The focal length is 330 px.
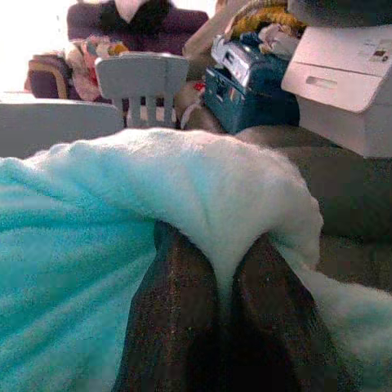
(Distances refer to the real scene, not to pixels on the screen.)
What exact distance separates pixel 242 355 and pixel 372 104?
0.843 meters

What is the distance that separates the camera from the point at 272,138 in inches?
37.58

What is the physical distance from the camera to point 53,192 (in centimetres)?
9.6

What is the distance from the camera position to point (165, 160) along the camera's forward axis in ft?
0.278

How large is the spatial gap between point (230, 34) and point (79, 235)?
1.473 metres

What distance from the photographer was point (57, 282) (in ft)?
0.281

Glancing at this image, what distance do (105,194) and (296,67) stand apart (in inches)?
40.54

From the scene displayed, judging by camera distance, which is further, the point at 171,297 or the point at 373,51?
the point at 373,51

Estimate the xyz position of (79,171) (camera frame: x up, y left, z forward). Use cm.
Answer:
(0.7, 3.4, 9.6)

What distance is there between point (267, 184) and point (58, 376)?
67 millimetres

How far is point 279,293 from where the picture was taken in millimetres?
64

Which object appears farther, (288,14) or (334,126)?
(288,14)

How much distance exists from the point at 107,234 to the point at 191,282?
0.128ft

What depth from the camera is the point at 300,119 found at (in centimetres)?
109.4

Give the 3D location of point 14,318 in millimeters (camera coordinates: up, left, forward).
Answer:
(-30, 44, 79)

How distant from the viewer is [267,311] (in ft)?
0.199

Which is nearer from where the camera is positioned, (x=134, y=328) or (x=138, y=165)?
(x=134, y=328)

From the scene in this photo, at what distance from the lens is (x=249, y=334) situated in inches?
2.41

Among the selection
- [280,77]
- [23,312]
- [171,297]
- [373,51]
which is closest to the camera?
[171,297]

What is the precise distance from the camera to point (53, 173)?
3.96 inches

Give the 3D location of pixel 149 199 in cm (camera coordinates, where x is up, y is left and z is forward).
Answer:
(-0.1, 1.2, 8.2)

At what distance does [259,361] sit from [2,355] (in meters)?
0.058

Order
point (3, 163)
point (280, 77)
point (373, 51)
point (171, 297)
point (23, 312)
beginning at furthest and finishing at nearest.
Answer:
1. point (280, 77)
2. point (373, 51)
3. point (3, 163)
4. point (23, 312)
5. point (171, 297)
